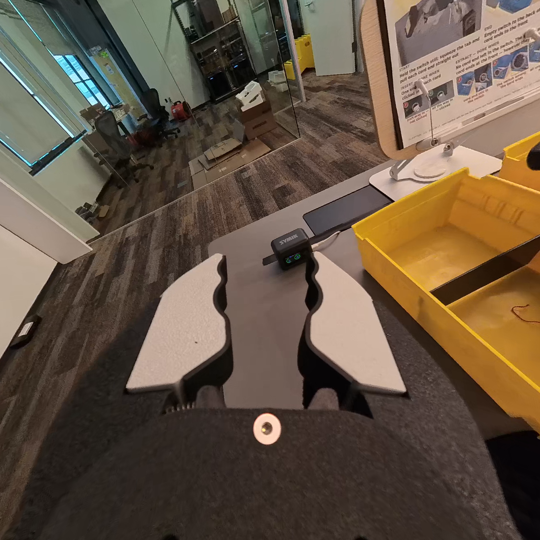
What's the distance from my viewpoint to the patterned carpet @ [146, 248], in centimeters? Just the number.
227.6
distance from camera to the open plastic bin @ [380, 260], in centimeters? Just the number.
33.6
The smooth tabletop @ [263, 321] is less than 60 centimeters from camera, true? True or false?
True
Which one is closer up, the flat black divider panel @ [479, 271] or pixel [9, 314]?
flat black divider panel @ [479, 271]
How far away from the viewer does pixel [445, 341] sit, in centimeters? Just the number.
28.5
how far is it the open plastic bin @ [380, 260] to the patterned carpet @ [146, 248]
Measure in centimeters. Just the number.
240.3
